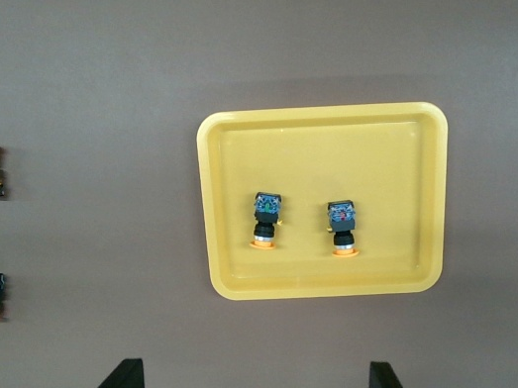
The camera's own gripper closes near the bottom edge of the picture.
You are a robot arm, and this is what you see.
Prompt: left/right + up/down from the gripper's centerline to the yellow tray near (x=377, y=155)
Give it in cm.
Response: Slide 14.3cm right and 12.1cm up.

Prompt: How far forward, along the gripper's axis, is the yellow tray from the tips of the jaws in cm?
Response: 39.2cm or so.

